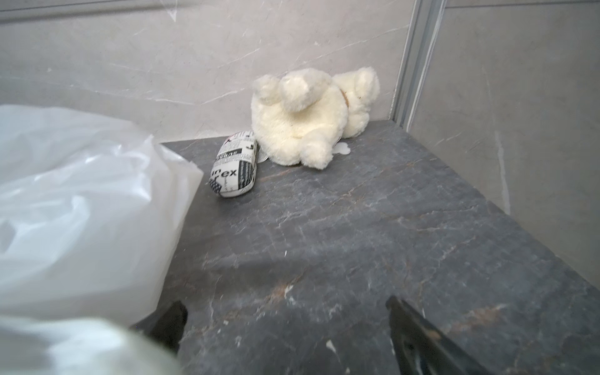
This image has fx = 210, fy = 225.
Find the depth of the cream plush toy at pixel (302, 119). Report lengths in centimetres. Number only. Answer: 31
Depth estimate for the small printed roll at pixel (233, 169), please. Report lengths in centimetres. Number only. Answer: 28
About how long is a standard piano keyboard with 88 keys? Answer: A standard 88-key piano keyboard is about 1.2 metres long.
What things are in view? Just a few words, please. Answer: Plush toy, printed object, white plastic bag, gripper fingers
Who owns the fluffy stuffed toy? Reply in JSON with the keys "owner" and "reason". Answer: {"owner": null, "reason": "The photo can't show who owns the toy."}
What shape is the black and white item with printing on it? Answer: It is a rounded, elongated shape, like a short oval.
